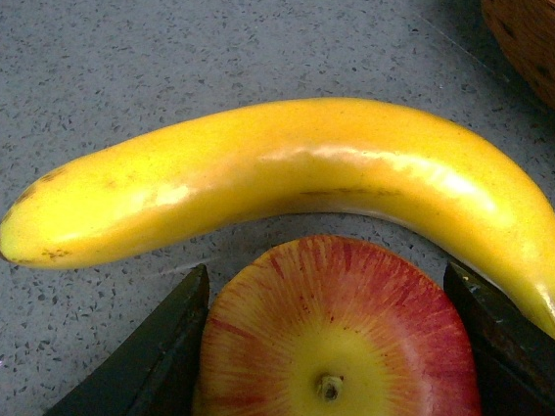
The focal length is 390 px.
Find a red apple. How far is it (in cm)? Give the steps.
Position in the image: (335, 337)
Opposite edges: (206, 326), (463, 326)
Size in pixels = 463 - 206 = 257 px
Actual size ≈ 5.2 cm
Distance = focal length × actual size / size in pixels = 390 × 5.2 / 257 = 7.9 cm
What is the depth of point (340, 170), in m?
0.12
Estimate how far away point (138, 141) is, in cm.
12.6
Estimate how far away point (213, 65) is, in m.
0.18
